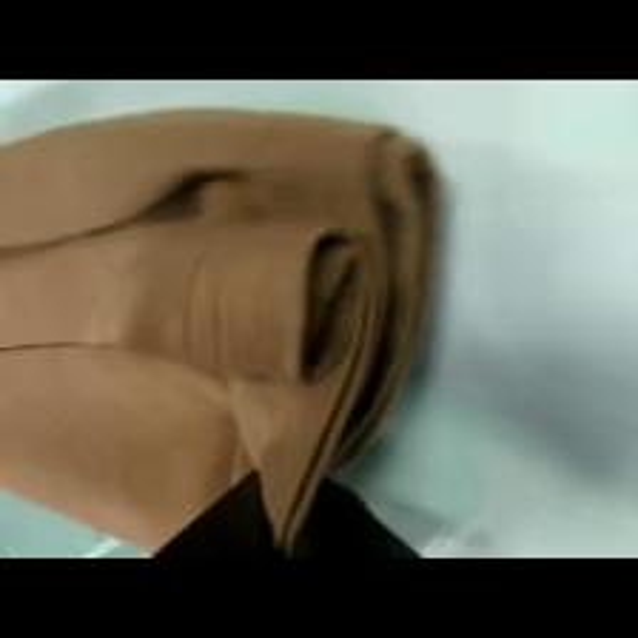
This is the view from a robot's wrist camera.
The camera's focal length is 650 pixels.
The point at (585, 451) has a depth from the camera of 14 cm.
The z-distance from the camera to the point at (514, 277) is 13 cm.
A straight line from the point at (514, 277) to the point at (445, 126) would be 3 cm long.
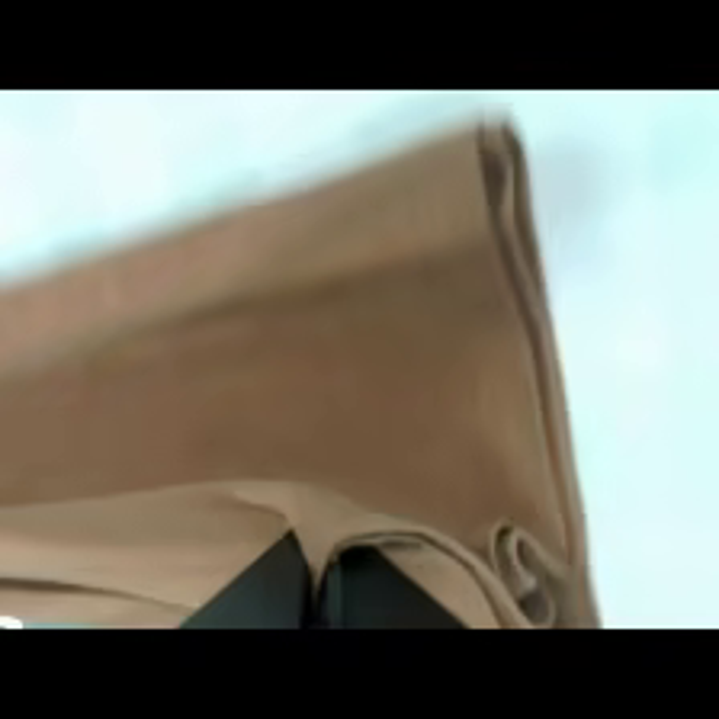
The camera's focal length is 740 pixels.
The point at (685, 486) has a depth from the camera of 20 cm.
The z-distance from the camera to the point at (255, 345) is 26 cm.
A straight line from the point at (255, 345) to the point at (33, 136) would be 14 cm long.
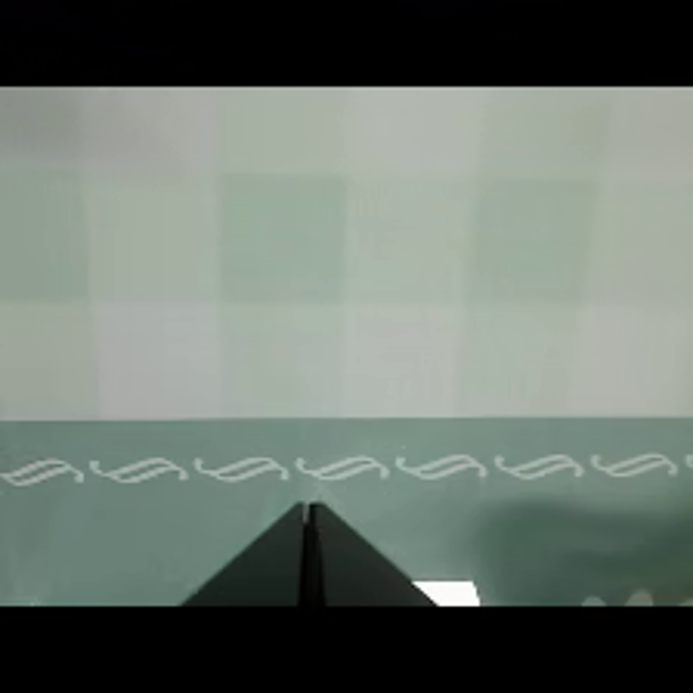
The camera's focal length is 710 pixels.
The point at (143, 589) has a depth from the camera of 27 cm.
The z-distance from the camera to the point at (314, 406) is 25 cm.
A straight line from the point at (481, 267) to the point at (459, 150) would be 4 cm long.
